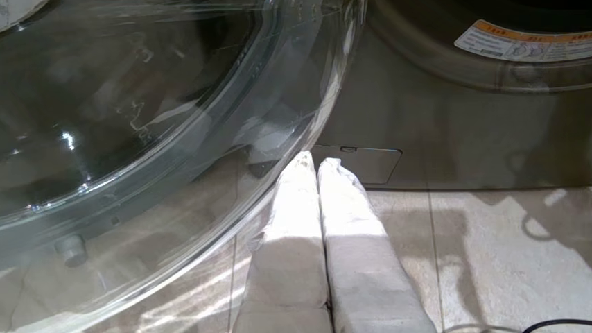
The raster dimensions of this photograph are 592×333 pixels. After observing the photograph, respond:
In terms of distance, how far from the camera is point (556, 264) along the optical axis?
2.488 ft

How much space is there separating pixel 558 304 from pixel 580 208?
0.616ft

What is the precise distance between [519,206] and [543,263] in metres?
0.10

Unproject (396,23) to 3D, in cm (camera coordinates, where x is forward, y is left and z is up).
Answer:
(50.1, -10.4, 15.0)

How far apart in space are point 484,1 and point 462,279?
43.5cm

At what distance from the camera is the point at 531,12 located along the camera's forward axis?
512 millimetres

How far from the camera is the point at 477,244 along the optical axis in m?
0.77

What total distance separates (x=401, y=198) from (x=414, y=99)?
265 millimetres

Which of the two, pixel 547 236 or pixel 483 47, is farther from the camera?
pixel 547 236

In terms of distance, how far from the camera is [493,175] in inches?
29.79

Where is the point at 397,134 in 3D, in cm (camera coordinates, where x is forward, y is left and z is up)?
(64.5, -13.8, 4.3)

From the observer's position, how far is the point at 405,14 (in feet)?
1.64

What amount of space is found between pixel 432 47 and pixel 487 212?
38.6 cm

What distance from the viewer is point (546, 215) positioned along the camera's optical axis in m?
0.80

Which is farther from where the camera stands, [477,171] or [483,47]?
[477,171]

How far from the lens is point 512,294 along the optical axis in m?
0.73

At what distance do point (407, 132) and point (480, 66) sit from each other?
13.0cm

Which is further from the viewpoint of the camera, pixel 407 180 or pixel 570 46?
pixel 407 180

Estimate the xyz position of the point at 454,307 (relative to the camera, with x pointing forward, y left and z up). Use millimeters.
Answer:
(714, -248, -223)

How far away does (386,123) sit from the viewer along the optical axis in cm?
62.3

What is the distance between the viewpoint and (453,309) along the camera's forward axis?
71.3 cm
